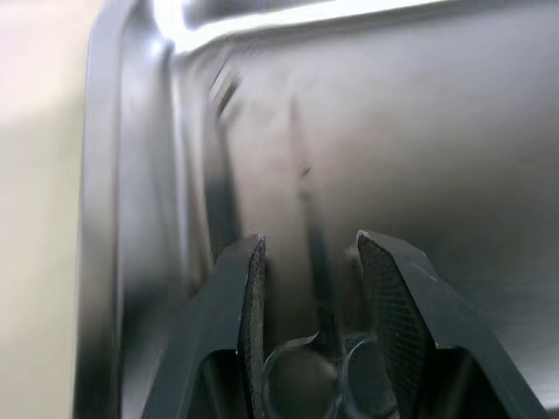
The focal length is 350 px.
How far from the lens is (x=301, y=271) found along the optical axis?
4.07 inches

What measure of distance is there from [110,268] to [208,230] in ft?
0.098

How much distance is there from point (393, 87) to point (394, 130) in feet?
0.069

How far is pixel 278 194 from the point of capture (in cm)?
11.4

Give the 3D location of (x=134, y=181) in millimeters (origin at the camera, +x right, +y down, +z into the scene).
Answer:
(-45, -9, 107)

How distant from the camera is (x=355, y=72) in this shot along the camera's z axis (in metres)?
0.133

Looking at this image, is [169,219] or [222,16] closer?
[169,219]

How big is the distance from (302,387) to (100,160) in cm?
9.0

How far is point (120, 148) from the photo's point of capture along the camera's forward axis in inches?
4.30

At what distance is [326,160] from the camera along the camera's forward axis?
0.387 ft

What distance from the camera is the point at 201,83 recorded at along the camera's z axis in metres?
0.130

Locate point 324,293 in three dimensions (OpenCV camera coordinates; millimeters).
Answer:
(13, 24, 101)

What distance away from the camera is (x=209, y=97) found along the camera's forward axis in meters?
0.128

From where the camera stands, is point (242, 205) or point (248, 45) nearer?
point (242, 205)

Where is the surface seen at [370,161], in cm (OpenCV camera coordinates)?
(3.1, -1.6, 11.7)

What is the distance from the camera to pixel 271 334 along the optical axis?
0.097 metres

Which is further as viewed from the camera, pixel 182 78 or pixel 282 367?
pixel 182 78

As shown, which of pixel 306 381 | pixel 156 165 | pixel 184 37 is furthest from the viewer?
pixel 184 37

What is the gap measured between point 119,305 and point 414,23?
0.154 metres

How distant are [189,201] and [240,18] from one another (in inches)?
3.38

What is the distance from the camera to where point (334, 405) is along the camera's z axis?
0.292 ft

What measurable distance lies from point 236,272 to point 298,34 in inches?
4.36

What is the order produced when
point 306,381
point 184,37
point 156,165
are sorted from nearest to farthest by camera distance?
1. point 306,381
2. point 156,165
3. point 184,37
